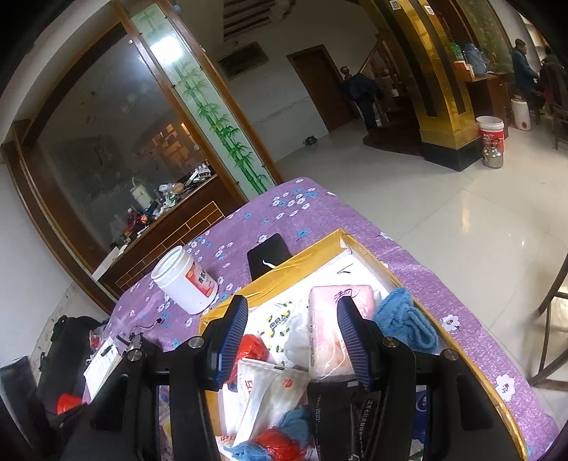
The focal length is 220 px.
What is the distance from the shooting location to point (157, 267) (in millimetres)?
354

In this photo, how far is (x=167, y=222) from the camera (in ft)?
3.653

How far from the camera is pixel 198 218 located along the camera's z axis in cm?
117.0

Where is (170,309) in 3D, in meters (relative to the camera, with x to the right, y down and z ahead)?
(-0.272, 0.152, 0.432)

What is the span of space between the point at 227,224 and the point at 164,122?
3.124 ft

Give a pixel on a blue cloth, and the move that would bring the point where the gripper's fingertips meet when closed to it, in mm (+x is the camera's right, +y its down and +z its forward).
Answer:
(405, 321), offset (79, 18, 0)

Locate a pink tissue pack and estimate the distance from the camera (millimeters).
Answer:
[328, 328], 159 millimeters

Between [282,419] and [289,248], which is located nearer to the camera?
[282,419]

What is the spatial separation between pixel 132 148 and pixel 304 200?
125.0cm

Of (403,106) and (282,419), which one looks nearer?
(282,419)

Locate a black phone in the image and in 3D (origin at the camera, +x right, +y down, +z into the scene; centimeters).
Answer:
(268, 254), at (-3.7, 1.9, 38.9)

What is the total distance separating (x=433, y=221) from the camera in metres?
1.206

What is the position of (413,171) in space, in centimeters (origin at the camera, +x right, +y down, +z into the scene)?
(115.9, -67.5, 173.1)

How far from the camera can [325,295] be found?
0.572 feet

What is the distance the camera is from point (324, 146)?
361.7 cm

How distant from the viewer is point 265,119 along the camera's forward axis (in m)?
3.867

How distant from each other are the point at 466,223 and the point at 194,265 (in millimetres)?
1445

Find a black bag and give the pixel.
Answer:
(64, 351)

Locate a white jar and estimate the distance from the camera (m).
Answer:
(185,280), 0.337 m

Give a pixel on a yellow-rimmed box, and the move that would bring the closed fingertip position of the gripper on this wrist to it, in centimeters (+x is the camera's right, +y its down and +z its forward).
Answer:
(301, 256), offset (1.4, -2.0, 14.3)

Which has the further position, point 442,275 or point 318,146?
point 318,146

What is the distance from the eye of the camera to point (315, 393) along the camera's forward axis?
0.468 feet

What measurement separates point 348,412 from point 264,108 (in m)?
4.648
